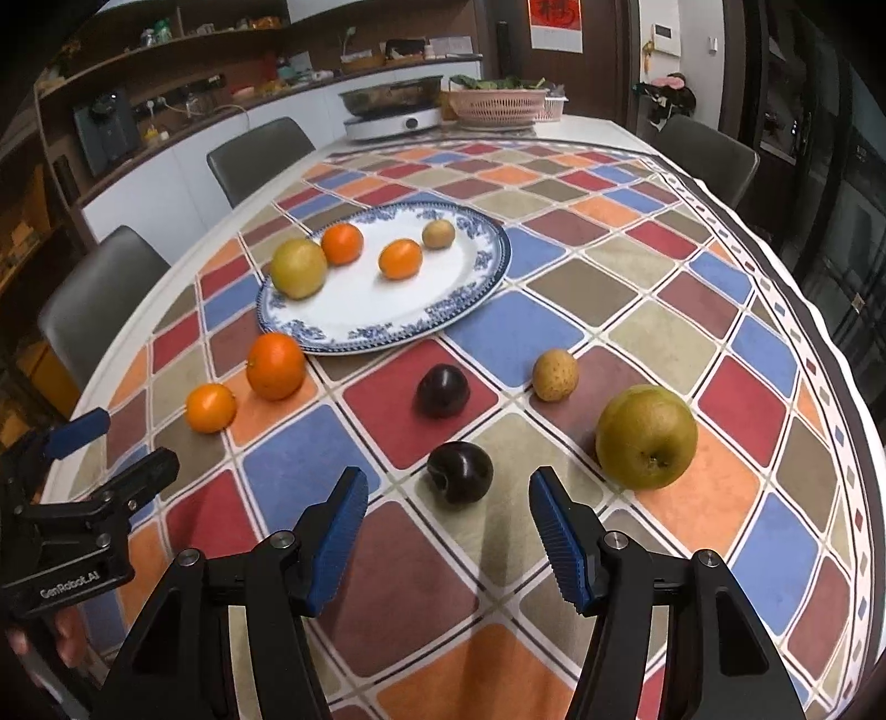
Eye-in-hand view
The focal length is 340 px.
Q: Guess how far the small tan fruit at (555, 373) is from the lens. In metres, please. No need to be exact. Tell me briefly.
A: Looking through the camera, the small tan fruit at (555, 373) is about 0.17 metres away.
